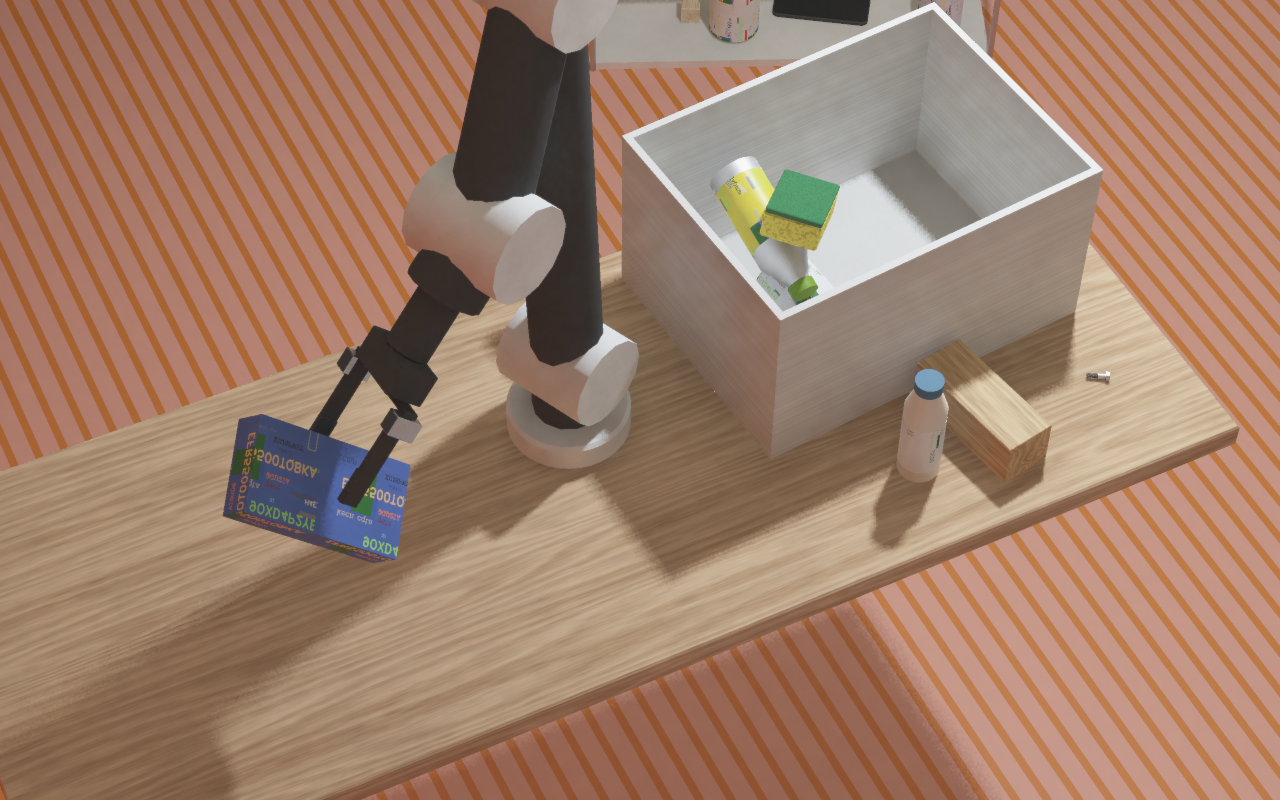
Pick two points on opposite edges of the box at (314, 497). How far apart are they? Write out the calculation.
Physical size ≈ 9.9 cm
Edges: (301, 540), (333, 438)
Apparent size = √((333 - 301)² + (540 - 438)²) = 107 px
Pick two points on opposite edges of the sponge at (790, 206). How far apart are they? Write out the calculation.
Physical size ≈ 6.5 cm
Edges: (769, 200), (829, 218)
Apparent size = √((829 - 769)² + (218 - 200)²) = 63 px
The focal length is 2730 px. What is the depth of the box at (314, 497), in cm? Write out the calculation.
Distance from the camera = focal length × physical size / apparent size = 2730 × 9.9 / 107 = 252.6 cm
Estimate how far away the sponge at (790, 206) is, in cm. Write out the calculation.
Distance from the camera = focal length × physical size / apparent size = 2730 × 6.5 / 63 = 281.7 cm
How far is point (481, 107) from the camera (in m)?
2.387
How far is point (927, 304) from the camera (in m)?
2.814
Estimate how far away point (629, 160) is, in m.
2.857
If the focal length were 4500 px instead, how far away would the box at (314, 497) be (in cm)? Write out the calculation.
Distance from the camera = focal length × physical size / apparent size = 4500 × 9.9 / 107 = 416.4 cm
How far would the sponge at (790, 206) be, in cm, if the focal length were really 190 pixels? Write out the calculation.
Distance from the camera = focal length × physical size / apparent size = 190 × 6.5 / 63 = 19.6 cm
